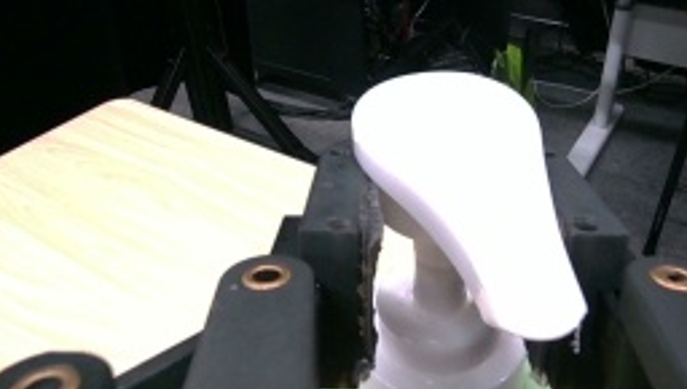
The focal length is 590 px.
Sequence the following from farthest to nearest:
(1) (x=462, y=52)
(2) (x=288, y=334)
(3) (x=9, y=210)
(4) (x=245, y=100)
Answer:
(1) (x=462, y=52) → (4) (x=245, y=100) → (3) (x=9, y=210) → (2) (x=288, y=334)

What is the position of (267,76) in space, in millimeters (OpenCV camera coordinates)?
(-245, -388, 1907)

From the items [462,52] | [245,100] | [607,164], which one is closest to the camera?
[607,164]

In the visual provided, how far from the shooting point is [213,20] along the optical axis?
1.58 m

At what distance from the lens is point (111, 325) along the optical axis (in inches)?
17.11

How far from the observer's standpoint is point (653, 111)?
1.70 meters

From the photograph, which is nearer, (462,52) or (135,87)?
(135,87)

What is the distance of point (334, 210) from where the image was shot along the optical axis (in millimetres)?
85

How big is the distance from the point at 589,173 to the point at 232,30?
1.06 m

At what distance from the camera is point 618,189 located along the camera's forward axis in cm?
144.0

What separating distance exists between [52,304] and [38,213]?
12.3cm

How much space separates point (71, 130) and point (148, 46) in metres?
1.14

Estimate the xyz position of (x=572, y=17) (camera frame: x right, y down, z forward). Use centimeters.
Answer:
(77.3, -59.5, 186.8)

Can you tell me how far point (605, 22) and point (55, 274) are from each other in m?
1.81

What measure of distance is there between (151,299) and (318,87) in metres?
1.44

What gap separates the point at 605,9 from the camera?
1.61m

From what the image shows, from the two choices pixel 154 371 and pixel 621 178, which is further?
pixel 621 178

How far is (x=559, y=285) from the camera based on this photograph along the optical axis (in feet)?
0.24

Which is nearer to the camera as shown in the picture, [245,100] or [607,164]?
[607,164]

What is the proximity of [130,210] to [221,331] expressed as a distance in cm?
50.3

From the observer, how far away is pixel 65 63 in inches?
58.99

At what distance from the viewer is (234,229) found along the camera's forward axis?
50.4 centimetres

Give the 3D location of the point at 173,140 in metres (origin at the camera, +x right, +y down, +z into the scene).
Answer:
(-0.176, -0.057, 0.623)
